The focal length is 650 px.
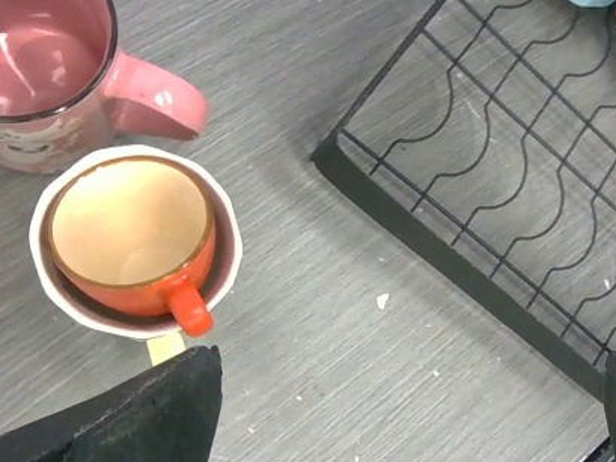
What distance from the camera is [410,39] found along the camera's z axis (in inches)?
16.26

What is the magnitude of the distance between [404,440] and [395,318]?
82 millimetres

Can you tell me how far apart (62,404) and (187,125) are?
0.179m

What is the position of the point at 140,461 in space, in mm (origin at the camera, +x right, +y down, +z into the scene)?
(-27, 38, 110)

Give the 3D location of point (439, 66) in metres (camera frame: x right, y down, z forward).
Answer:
(0.089, -0.110, 0.436)

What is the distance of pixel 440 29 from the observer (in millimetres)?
439

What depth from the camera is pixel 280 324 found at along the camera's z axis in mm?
414

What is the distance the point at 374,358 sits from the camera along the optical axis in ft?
1.393

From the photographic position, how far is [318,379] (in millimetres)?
415

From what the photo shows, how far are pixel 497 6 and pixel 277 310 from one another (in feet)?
0.841

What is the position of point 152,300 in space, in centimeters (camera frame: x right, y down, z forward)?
(-6.1, 2.9, 27.6)

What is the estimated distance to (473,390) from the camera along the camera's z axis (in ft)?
1.436

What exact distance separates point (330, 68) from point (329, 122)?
3.6cm

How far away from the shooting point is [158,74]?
305 millimetres

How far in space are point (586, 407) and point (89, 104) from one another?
15.18 inches

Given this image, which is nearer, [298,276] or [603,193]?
[298,276]

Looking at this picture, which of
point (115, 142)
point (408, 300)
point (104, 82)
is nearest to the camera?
point (104, 82)

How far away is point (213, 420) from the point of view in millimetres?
149

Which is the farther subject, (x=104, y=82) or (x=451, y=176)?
(x=451, y=176)

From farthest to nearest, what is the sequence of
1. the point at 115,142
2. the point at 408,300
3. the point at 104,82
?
the point at 408,300 > the point at 115,142 > the point at 104,82

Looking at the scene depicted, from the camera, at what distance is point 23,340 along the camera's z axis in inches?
15.04

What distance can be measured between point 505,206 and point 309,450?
0.681ft

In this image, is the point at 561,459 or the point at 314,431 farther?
the point at 561,459
